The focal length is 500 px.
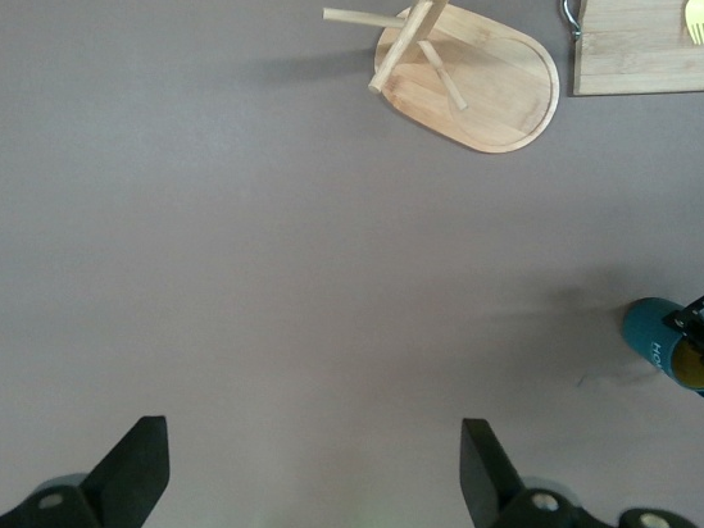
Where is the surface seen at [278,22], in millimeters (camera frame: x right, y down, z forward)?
(-84, -279, 567)

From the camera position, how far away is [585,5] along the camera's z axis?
54.5 centimetres

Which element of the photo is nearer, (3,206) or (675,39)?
(675,39)

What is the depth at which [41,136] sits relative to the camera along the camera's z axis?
0.595 m

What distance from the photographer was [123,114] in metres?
0.590

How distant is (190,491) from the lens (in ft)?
2.281

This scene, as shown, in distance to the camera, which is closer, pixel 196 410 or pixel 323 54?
pixel 323 54

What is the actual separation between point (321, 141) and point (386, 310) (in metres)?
0.226

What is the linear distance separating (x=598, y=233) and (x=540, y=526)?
1.928 ft

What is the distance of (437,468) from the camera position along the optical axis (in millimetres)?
683

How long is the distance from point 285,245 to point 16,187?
0.344 meters

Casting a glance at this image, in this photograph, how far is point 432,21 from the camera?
15.77 inches

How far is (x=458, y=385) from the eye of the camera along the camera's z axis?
0.657m

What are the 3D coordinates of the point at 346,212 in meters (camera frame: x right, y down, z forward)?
(-0.006, -0.064, 0.611)

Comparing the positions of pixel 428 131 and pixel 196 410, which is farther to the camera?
pixel 196 410

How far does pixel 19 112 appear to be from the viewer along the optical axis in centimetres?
59.0

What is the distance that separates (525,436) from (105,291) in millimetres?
586
